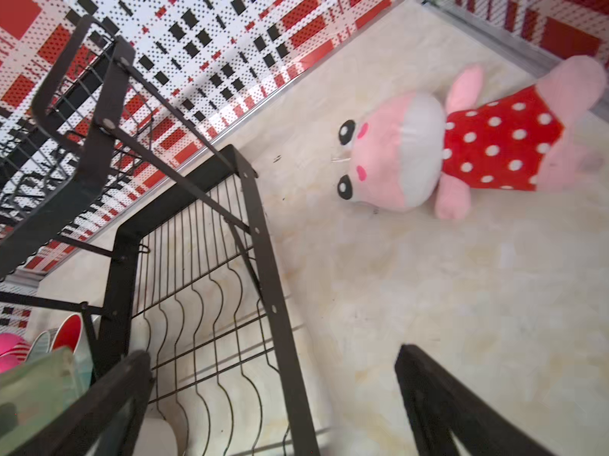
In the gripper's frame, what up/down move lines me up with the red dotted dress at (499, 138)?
up 52 millimetres

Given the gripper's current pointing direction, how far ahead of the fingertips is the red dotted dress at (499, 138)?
161 millimetres

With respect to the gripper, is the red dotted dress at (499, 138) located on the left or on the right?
right

